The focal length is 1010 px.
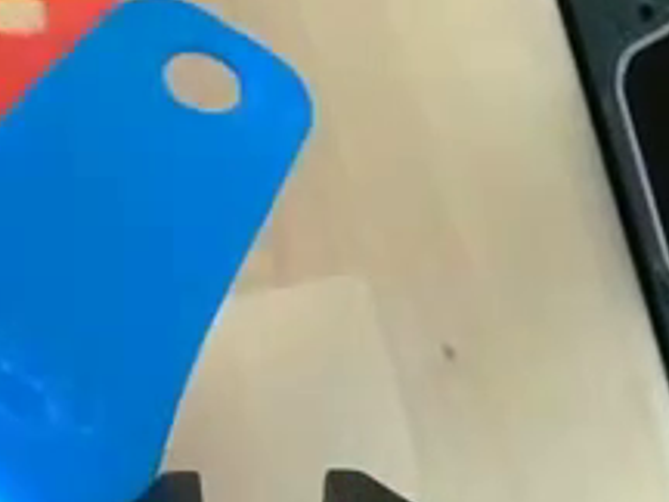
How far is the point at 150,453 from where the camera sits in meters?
0.102

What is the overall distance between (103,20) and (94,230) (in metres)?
0.029

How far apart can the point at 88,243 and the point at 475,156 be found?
9.8cm

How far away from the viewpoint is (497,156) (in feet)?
0.630

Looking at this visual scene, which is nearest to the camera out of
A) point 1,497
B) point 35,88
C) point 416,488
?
point 1,497

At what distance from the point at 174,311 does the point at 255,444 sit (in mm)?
63

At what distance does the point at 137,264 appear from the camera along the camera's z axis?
111mm

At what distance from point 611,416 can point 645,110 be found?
54mm

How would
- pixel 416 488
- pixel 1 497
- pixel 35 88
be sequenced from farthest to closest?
pixel 416 488 → pixel 35 88 → pixel 1 497

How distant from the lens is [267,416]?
0.555ft

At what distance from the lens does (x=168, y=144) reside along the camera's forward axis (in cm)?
11.9

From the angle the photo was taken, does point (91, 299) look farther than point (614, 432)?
No

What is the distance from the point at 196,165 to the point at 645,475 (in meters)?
0.112

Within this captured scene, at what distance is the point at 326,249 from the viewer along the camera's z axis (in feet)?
0.585

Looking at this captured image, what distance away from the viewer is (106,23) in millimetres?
123

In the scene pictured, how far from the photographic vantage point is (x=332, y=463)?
171mm

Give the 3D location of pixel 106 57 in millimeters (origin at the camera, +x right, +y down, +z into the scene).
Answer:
(-28, -23, 121)

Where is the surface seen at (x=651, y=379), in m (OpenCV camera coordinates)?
(0.057, 0.024, 0.193)

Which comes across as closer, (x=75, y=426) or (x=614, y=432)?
(x=75, y=426)

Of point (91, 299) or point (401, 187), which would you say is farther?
point (401, 187)

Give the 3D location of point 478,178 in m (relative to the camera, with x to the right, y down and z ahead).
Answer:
(0.025, -0.013, 0.190)

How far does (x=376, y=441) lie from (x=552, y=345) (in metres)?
0.038

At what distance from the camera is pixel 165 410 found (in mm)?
105
